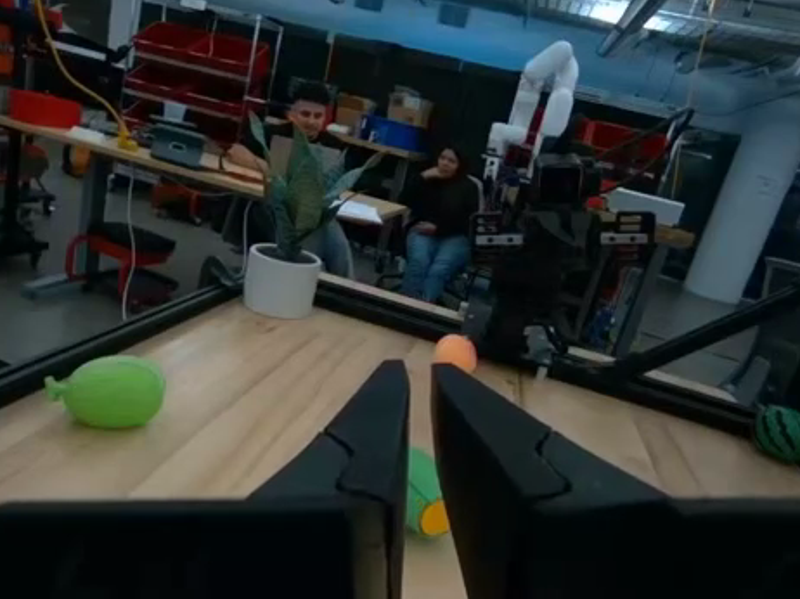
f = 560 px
### The light green ball at [111, 393] — how long is it (millimeters)?
Probably 82 mm.

### teleop here, will the light green ball at [111, 393] fit between the pads at 100 mm open? Reply YES or NO.
YES

### How far does the camera sit from the peach-coloured ball at [454, 345] (millimeters)?
I'd say 659 mm.

